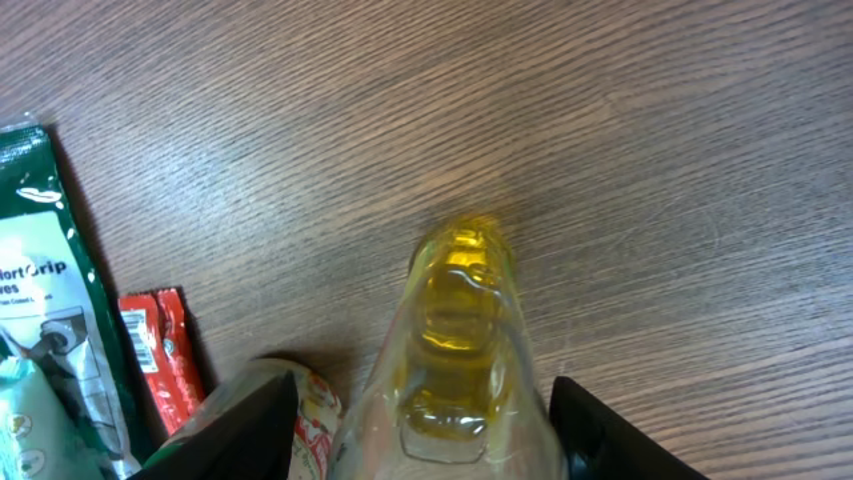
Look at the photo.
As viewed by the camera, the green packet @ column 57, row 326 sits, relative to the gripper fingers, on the left.
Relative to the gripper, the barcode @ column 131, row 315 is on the left.
